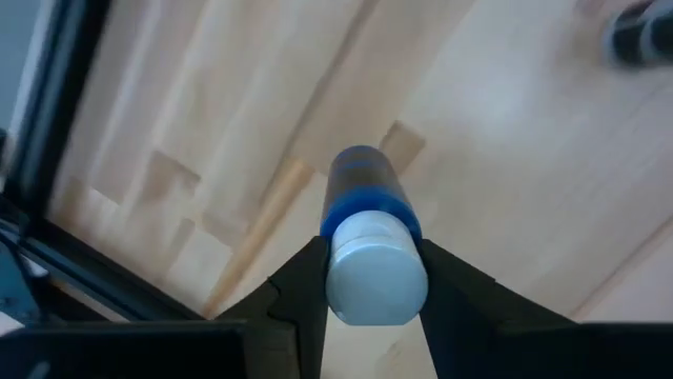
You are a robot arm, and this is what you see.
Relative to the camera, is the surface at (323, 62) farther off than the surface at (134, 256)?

no

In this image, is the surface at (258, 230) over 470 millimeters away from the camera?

no

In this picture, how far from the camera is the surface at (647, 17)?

144 millimeters

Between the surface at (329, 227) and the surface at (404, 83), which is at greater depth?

the surface at (404, 83)

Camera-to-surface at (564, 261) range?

210 millimeters

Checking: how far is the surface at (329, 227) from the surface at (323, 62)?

126 millimeters

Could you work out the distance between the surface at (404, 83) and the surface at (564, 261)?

148 millimeters

